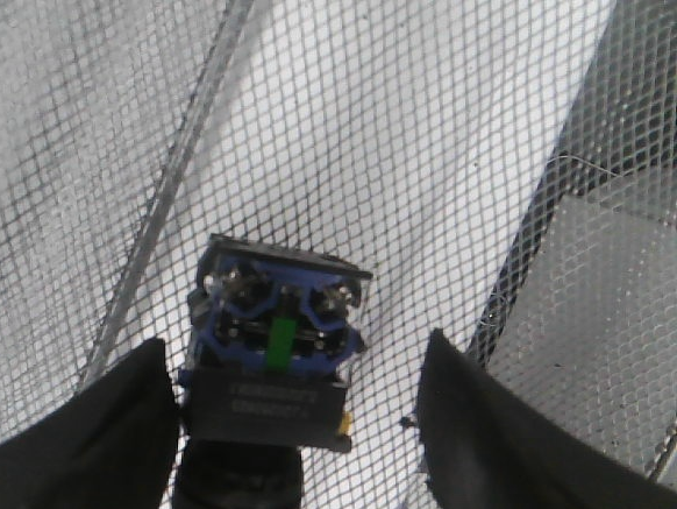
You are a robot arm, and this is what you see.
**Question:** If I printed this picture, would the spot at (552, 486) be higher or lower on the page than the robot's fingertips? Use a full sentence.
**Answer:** The spot at (552, 486) is lower in the picture.

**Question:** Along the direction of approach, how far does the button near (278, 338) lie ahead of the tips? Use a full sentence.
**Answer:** The remaining forward travel before the fingers are even with the button near (278, 338) is 1.0 cm.

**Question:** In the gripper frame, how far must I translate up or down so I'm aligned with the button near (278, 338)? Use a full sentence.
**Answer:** The vertical component of the button near (278, 338)'s offset from the gripper axis, in the wrist image, is 1.3 cm up.

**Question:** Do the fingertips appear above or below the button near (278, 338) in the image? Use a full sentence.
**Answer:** The fingertips appear below the button near (278, 338) in the image.

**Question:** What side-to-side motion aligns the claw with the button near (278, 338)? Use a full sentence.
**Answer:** In the left-right direction, the button near (278, 338) is displaced from the claw by 0.5 cm to the left.

